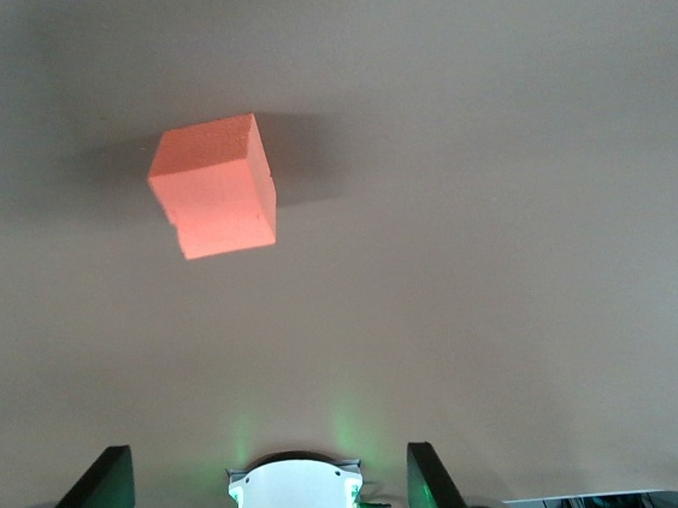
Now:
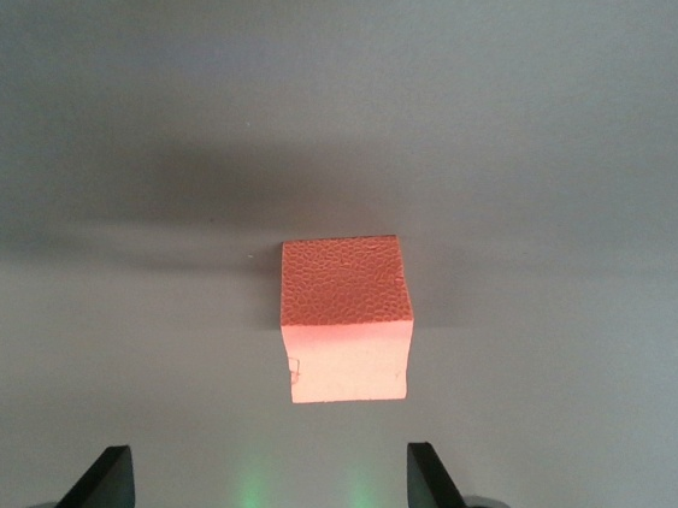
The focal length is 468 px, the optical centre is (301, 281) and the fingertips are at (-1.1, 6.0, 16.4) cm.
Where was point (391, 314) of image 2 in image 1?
[233, 156]
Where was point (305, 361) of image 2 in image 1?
[179, 212]
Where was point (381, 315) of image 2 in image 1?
[225, 159]
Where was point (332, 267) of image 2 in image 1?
[197, 139]
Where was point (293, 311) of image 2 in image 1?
[159, 168]
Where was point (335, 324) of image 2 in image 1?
[189, 170]
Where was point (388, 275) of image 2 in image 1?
[237, 135]
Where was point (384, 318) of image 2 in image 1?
[227, 160]
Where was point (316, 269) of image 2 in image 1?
[184, 142]
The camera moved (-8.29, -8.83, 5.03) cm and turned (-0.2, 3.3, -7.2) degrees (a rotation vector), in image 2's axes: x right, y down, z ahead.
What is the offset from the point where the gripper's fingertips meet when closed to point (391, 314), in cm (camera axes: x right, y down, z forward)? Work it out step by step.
In image 1: (233, 156)
Lens distortion: small
Without the rotation = (233, 156) rotated by (0.2, -3.3, 7.2) degrees = (222, 144)
Disparity in y = 144 - 314 = -170 px
Pixels from centre = 144 - 281 = -137 px
Depth = (focal length · move down - pixels from centre · move ahead) / disparity = (468 · (-8.83) - (-137) · 5.03) / (-170) = (-4132.44 - (-689.11)) / (-170) = -3443.33 / (-170) = 20.3 cm
Right of the camera = (x - centre x) · depth / focal length = (391 - 301) · 20.3 / 468 = 3.9 cm
Down from the camera = (y - centre y) · depth / focal length = (314 - 281) · 20.3 / 468 = 1.4 cm
Offset = (right, down, depth) - fingertips = (3.9, 1.4, 20.3) - (-1.1, 6.0, 16.4) = (5.0, -4.6, 3.9) cm
Is that point where the fingertips would close? no
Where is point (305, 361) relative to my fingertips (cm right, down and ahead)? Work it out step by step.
In image 1: (179, 212)
Lens distortion: small
Without the rotation = (179, 212) rotated by (0.2, -3.3, 7.2) degrees = (160, 192)
Disparity in y = 192 - 361 = -169 px
Pixels from centre = 192 - 281 = -89 px
Depth = (focal length · move down - pixels from centre · move ahead) / disparity = (468 · (-8.83) - (-89) · 5.03) / (-169) = (-4132.44 - (-447.67)) / (-169) = -3684.77 / (-169) = 21.8 cm
Right of the camera = (x - centre x) · depth / focal length = (305 - 301) · 21.8 / 468 = 0.2 cm
Down from the camera = (y - centre y) · depth / focal length = (361 - 281) · 21.8 / 468 = 3.7 cm
Offset = (right, down, depth) - fingertips = (0.2, 3.7, 21.8) - (-1.1, 6.0, 16.4) = (1.3, -2.3, 5.4) cm
Is that point where the fingertips would close? no
